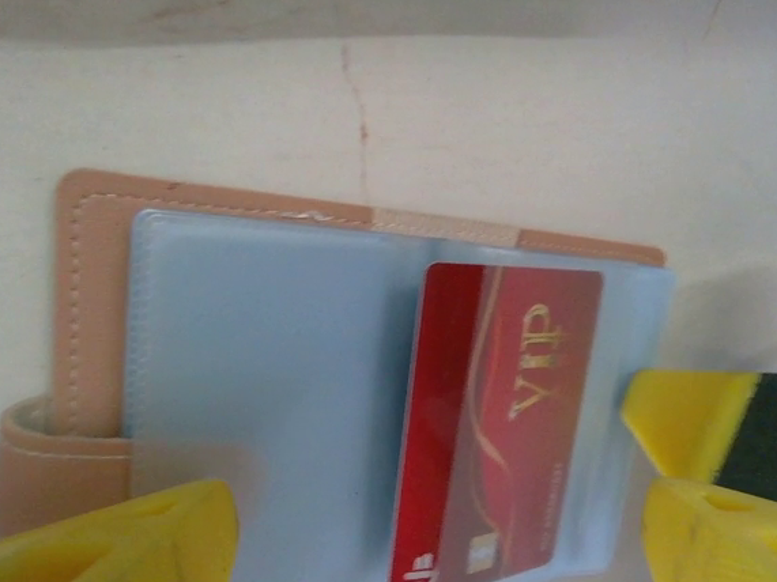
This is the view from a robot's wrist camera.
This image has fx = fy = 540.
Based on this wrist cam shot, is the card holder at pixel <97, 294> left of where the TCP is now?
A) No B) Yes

B)

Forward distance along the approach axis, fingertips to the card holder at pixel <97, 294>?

19 mm

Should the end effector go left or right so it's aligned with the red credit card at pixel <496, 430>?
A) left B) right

B)

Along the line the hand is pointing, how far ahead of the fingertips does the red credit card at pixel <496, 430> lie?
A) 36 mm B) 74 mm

A)

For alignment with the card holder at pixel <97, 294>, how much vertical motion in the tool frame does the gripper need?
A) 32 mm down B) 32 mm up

B)

